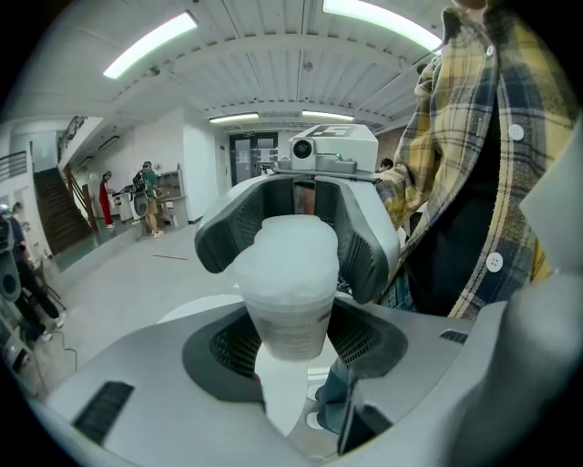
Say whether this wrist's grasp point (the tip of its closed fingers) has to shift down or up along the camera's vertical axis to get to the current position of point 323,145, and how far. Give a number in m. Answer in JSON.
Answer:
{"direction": "up", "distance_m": 0.140}

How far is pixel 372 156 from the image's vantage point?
110mm

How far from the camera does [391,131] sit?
260.4cm

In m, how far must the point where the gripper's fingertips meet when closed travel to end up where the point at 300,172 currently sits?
0.111

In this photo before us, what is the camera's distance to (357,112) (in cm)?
252.6

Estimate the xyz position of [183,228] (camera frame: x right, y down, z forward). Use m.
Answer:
(-2.422, -0.080, 2.573)

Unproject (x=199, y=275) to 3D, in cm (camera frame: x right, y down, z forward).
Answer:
(-110.8, 51.8, 139.8)

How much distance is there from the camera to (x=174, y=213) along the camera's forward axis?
2.368 meters

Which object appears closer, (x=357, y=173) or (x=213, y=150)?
(x=357, y=173)

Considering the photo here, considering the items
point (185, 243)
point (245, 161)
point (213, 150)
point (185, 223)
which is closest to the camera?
point (185, 243)

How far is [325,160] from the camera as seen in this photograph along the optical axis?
116 mm

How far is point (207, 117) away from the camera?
8.188ft

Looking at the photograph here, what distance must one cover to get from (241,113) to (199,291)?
3.333 meters

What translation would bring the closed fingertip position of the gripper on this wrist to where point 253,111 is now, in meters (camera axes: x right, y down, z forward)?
(-0.846, -2.626, 2.208)

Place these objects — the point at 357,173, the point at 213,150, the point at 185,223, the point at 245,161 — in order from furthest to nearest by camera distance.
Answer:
the point at 245,161
the point at 213,150
the point at 185,223
the point at 357,173

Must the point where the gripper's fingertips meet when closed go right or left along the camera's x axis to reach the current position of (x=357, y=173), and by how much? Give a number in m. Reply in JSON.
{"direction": "right", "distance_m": 0.050}

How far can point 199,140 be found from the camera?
264.2cm

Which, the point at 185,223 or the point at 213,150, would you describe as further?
the point at 213,150

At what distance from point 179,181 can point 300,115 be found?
3.415 meters

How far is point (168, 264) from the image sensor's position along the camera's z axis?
149.3cm

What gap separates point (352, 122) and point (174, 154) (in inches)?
180.38

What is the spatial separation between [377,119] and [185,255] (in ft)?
16.403

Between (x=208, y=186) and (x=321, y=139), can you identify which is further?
(x=208, y=186)

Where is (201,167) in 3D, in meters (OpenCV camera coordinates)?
(-2.348, -1.669, 2.968)

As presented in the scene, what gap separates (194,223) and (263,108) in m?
3.167

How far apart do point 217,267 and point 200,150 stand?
4.099m

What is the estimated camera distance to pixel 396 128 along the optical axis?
2.369 m
